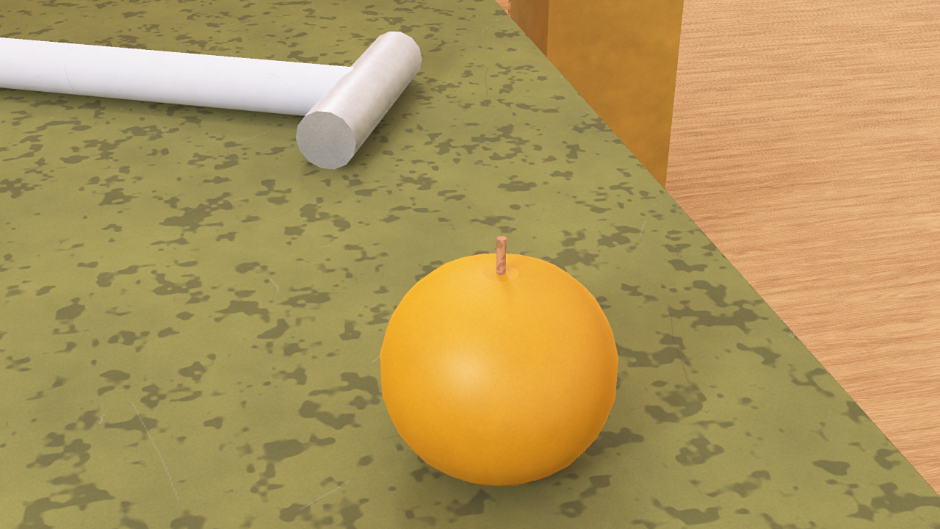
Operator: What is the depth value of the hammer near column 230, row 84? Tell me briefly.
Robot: Estimated at 53.3 cm.
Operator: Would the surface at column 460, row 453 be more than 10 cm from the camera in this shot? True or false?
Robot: true
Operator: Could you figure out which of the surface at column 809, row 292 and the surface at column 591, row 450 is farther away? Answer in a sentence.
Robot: The surface at column 809, row 292, it's more distant.
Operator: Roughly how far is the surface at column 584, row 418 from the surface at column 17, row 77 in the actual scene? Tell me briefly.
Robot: roughly 38.8 cm
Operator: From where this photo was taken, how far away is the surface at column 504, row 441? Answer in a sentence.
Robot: It's about 28.2 cm away.
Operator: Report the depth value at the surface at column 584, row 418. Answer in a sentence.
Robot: That's 28.9 cm.
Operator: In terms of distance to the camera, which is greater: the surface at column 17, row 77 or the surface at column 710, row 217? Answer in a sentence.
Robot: The surface at column 710, row 217 sits farther back.
